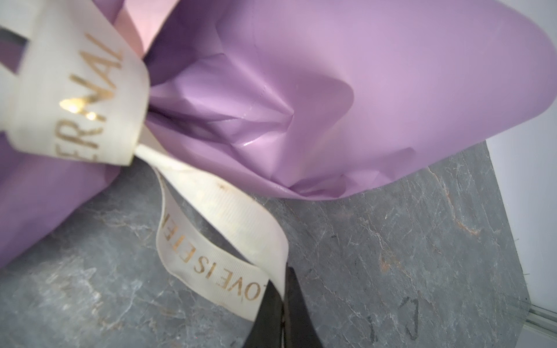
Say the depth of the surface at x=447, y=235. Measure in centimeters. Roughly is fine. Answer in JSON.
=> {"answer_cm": 27}
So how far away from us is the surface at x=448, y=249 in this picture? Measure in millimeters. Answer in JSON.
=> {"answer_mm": 266}
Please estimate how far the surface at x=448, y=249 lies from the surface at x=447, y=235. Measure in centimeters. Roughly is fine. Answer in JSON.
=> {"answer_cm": 2}
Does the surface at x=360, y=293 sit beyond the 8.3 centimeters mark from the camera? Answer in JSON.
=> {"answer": true}
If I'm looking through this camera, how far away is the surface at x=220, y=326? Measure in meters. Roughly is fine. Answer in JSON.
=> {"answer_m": 0.14}
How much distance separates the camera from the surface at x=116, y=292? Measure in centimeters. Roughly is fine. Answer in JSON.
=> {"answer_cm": 12}
